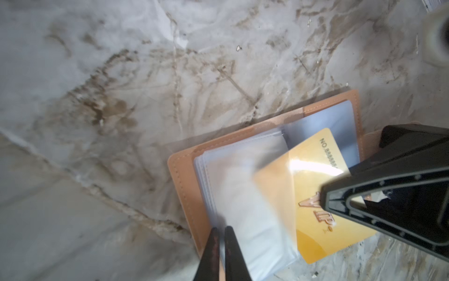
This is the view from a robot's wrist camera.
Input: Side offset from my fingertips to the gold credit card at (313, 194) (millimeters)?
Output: 61 mm right
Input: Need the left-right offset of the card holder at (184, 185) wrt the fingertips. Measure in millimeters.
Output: 22 mm left
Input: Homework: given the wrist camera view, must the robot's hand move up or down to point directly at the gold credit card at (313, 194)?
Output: Up
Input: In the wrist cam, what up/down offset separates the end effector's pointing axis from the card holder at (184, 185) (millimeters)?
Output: 26 mm up
